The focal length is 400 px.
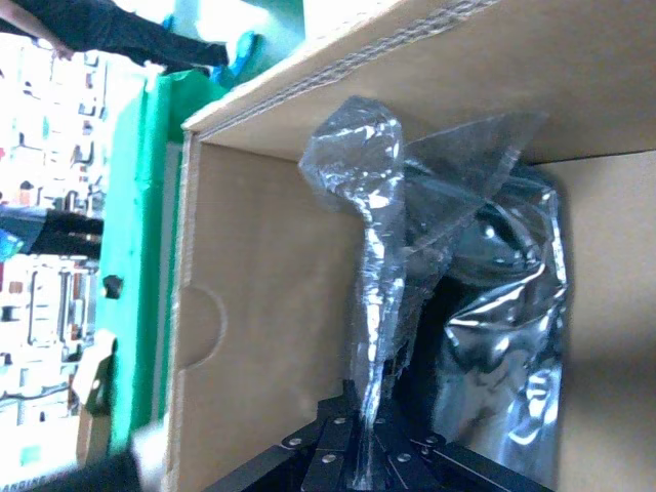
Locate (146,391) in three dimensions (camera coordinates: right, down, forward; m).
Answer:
(-0.435, 0.355, 0.964)

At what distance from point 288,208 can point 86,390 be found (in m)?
1.181

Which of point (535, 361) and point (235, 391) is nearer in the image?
point (535, 361)

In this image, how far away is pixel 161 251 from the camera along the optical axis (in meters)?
0.974

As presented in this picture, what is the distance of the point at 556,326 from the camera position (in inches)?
8.21

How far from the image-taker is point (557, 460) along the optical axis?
0.698ft

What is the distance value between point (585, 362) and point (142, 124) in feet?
3.448

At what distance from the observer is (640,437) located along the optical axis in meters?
0.187

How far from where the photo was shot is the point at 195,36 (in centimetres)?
293.3

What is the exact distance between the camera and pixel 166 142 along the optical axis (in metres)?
0.970

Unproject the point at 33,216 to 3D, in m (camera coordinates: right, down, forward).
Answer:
(-2.080, -0.195, 2.826)

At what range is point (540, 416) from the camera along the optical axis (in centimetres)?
21.0

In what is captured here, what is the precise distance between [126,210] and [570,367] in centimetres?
113.1

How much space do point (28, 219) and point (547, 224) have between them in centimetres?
339.0

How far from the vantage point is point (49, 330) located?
5315 mm

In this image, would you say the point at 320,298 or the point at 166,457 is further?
the point at 320,298

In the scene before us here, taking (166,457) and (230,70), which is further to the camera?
(230,70)

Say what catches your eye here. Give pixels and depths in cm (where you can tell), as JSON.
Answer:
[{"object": "box wall", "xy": [267, 309], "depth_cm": 25.5}, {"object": "packaging", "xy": [411, 255]}]
